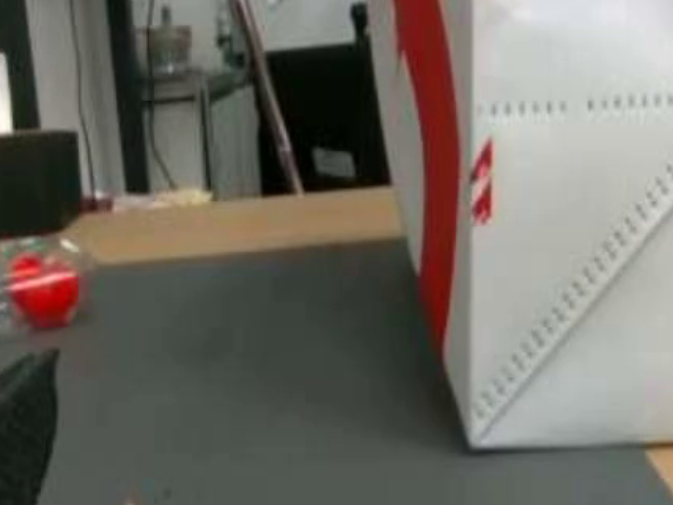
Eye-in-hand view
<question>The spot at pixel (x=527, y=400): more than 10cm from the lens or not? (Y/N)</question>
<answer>Y.</answer>
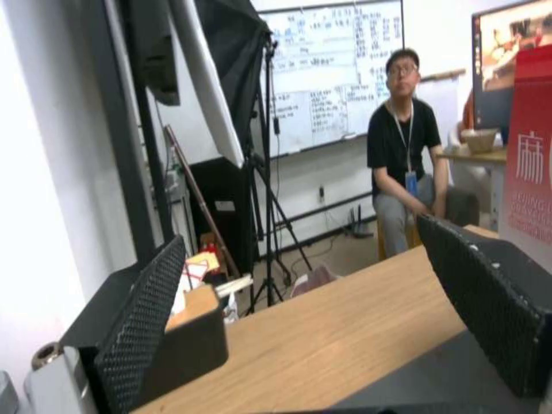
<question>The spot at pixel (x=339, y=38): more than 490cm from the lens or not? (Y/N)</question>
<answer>N.</answer>
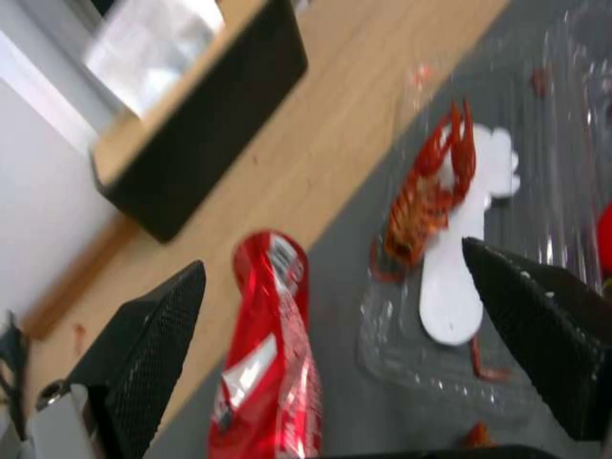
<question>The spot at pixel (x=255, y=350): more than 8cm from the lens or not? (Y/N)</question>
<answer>Y.</answer>
